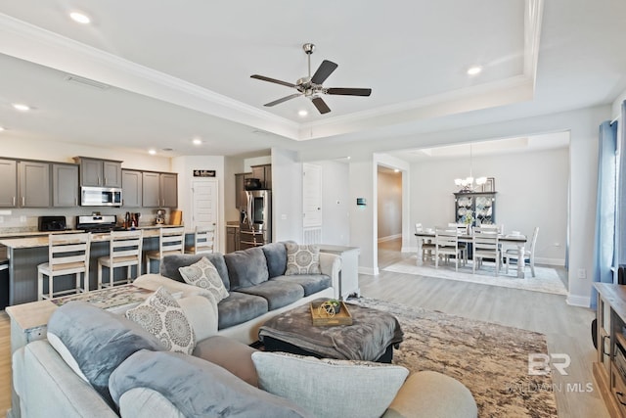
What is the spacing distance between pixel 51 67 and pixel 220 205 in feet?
17.2

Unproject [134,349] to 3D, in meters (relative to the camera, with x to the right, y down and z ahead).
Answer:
(-0.66, 0.52, 1.14)

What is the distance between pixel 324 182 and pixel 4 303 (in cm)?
651

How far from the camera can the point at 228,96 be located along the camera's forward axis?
14.4ft

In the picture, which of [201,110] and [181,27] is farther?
[201,110]

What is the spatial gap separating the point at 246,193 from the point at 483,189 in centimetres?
620

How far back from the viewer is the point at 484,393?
7.48ft

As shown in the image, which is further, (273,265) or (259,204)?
(259,204)

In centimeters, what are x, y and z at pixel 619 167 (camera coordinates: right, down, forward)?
(343, -46, 345)

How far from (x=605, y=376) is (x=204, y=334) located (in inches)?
113

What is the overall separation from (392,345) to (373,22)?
277 centimetres

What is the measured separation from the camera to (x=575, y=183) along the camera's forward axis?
4.28 meters

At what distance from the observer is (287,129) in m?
5.78

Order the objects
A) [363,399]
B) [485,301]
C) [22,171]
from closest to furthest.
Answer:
[363,399] < [485,301] < [22,171]

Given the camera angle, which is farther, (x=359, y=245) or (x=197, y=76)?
(x=359, y=245)

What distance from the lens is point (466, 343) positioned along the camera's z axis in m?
3.09

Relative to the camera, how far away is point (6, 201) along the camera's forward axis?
17.7ft

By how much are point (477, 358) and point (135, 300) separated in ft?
9.44

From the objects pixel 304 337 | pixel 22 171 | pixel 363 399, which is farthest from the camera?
pixel 22 171

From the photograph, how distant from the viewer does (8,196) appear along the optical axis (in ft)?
17.9

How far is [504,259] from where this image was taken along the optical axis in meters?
7.32

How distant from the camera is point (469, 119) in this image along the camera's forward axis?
4684 millimetres

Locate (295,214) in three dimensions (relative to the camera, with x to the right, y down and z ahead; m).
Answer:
(-0.40, 0.14, 7.25)
